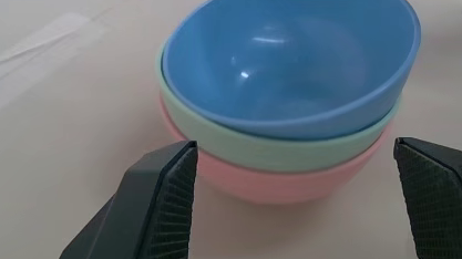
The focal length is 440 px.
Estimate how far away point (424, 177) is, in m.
0.09
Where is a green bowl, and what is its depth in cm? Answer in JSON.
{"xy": [243, 149], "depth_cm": 19.7}
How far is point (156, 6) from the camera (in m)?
0.44
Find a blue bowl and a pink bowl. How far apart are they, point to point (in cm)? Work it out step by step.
Blue bowl: pixel (297, 55), depth ~ 28.9 cm
Pink bowl: pixel (250, 185), depth ~ 21.2 cm
Difference across the image ~ 7.9 cm
Depth difference = 28.9 - 21.2 = 7.7 cm
Straight-line distance = sqrt(difference across the image**2 + depth difference**2) = sqrt(7.9**2 + 7.7**2) = 11.0 cm
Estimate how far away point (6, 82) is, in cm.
34.9
